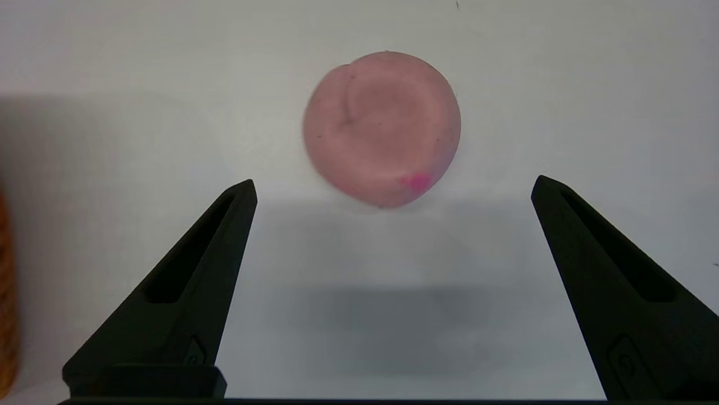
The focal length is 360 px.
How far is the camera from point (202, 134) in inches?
8.70

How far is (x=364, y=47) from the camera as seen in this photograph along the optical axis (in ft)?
0.730

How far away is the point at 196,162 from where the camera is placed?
221 mm

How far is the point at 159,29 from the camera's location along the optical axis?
0.218 metres

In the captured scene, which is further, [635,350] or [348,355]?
[348,355]

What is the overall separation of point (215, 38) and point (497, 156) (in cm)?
18.8

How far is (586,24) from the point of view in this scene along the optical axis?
0.226 m

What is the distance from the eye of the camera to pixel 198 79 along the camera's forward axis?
22.0cm

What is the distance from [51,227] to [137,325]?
20.7cm

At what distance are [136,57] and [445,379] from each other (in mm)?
276

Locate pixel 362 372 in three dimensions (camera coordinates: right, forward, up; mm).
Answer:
(1, 228, -107)

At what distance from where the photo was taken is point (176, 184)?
0.221 meters

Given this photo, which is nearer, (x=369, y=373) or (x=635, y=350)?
(x=635, y=350)

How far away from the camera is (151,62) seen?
21.9 cm

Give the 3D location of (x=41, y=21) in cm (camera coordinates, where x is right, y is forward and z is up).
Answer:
(-19.0, 21.6, 10.8)

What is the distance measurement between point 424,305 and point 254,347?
4.31 inches

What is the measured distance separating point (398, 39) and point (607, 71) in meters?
0.134

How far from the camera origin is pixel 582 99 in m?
0.227

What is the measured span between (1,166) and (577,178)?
353mm

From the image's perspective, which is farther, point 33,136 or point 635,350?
point 33,136

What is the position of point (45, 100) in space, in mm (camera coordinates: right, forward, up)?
(-190, 217, 61)
